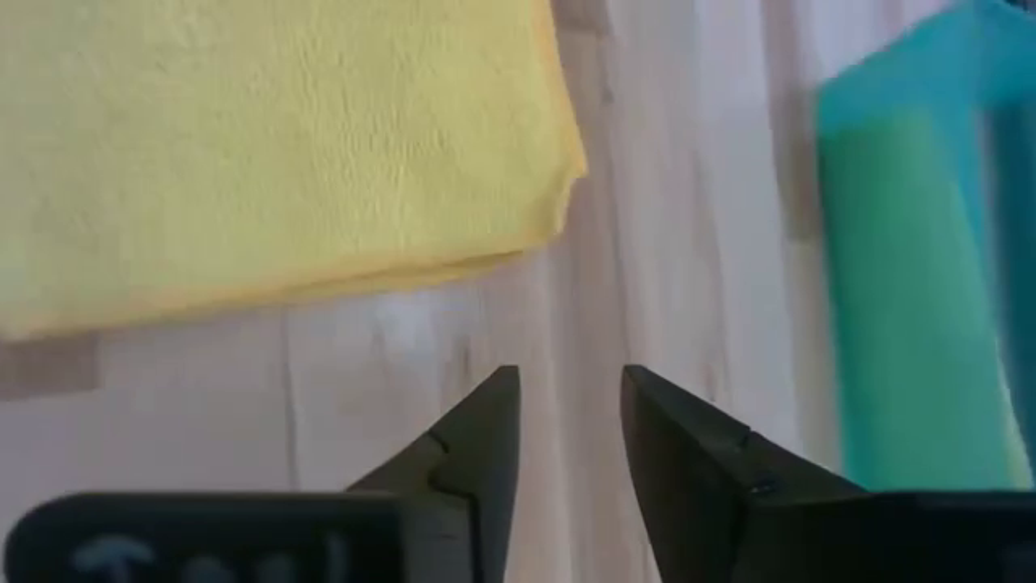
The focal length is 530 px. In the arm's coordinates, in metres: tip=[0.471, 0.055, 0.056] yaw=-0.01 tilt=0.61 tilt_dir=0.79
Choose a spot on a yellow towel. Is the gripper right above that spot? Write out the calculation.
Yellow towel: at (271, 151)
Where the gripper would land: (456, 362)
Error right in the image ≈ -0.058 m
Error up in the image ≈ 0.061 m
Image right, in the arm's axes = (cos(yaw), sin(yaw)) = (cos(-0.01), sin(-0.01)) = (1.000, -0.010)
Image up, in the arm's axes = (-sin(yaw), cos(yaw)) = (0.010, 1.000)
Move = error right × image right + error up × image up = -0.058 × (1.000, -0.010) + 0.061 × (0.010, 1.000) = (-0.057, 0.062) m
Target = tip + move = (0.471, 0.055) + (-0.057, 0.062) = (0.414, 0.117) m
Distance to move = √((-0.057)² + 0.062²) = 0.084 m
Lined up (within 0.02 m)? 0.084 ≥ 0.02, so no
